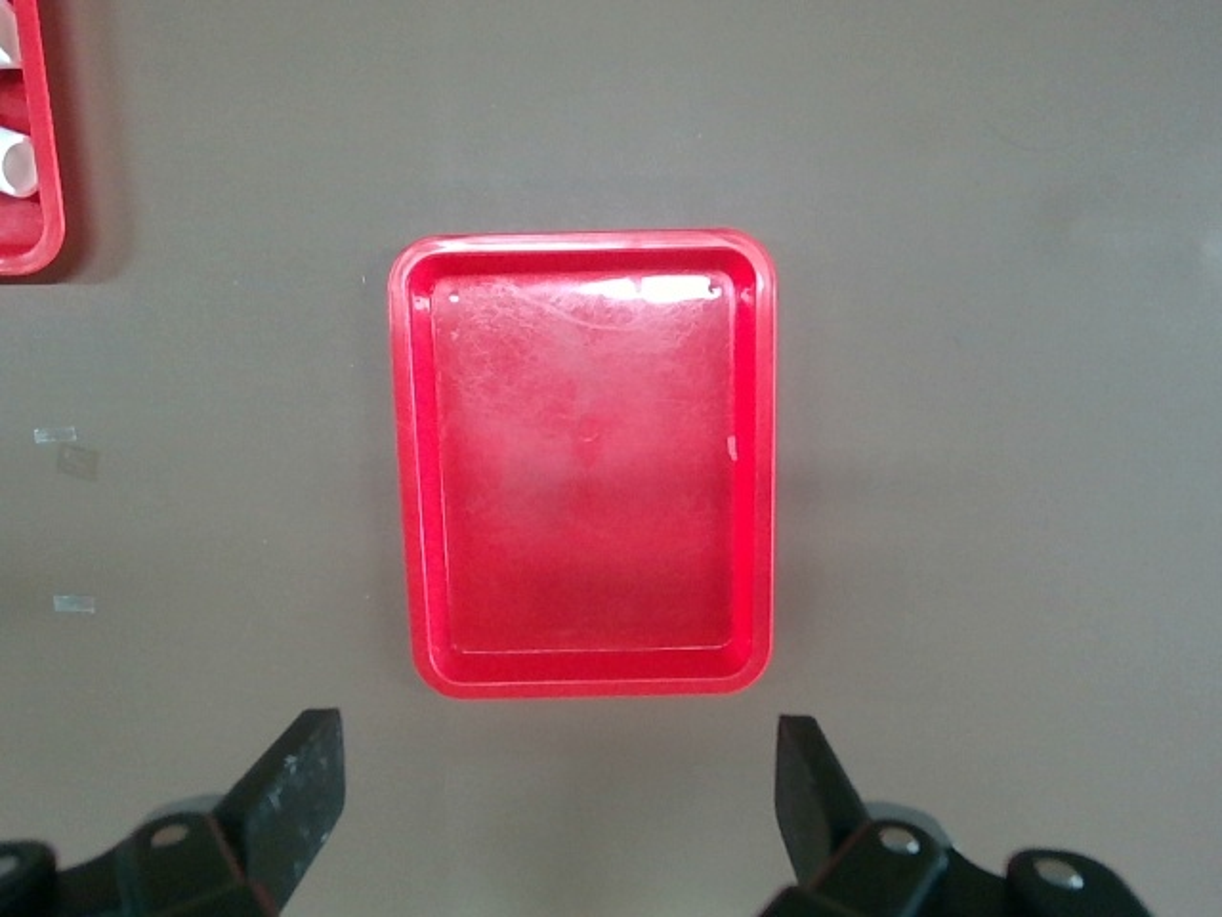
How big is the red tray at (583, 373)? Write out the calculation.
Real span ≈ 33.0 cm
Edges: (581, 234), (588, 695)
Span in pixels = √((588 - 581)² + (695 - 234)²) = 461 px
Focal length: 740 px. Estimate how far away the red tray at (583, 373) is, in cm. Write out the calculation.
Depth = focal length × real span / span in pixels = 740 × 33.0 / 461 = 53.0 cm
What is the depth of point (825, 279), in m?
0.53
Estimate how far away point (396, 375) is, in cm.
51.2
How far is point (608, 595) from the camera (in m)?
0.56
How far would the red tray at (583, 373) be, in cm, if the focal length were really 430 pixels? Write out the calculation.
Depth = focal length × real span / span in pixels = 430 × 33.0 / 461 = 30.8 cm
